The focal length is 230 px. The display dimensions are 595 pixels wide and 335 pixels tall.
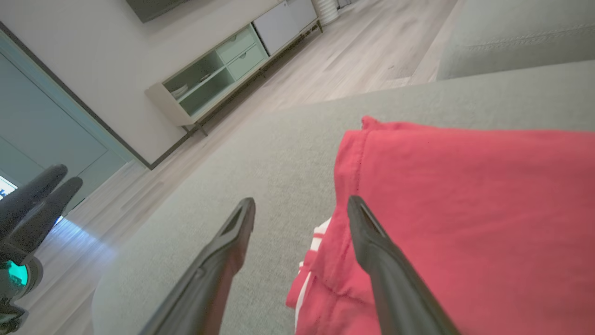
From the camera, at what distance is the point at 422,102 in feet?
0.831

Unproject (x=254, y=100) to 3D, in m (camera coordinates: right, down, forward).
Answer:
(-0.375, -0.742, 1.982)

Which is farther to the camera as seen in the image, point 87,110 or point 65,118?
point 65,118

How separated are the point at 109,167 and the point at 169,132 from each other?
3.133ft

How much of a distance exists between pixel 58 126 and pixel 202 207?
280.8 cm

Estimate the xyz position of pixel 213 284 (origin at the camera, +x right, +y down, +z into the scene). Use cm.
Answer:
(-2.5, 3.0, 6.8)

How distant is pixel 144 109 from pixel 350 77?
1718 mm

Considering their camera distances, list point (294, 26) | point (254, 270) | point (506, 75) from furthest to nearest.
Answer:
point (294, 26) > point (506, 75) > point (254, 270)

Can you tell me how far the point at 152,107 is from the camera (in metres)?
1.964

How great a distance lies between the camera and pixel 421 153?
0.126 meters

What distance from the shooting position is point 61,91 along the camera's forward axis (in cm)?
163.0

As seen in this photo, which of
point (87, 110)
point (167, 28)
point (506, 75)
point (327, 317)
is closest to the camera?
point (327, 317)

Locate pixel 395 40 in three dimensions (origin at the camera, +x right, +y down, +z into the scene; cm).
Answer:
(63.2, -93.9, 145.9)

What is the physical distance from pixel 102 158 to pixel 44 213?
2917mm

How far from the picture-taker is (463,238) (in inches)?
4.22

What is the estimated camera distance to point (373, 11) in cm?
229.8

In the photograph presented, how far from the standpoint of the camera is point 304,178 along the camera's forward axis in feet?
0.804

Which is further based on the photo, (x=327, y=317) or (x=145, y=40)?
(x=145, y=40)

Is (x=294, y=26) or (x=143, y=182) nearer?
(x=143, y=182)

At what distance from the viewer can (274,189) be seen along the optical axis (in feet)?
0.846

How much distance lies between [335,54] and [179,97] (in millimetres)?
1297

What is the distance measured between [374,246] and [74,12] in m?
2.509

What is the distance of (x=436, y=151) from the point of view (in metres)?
0.123
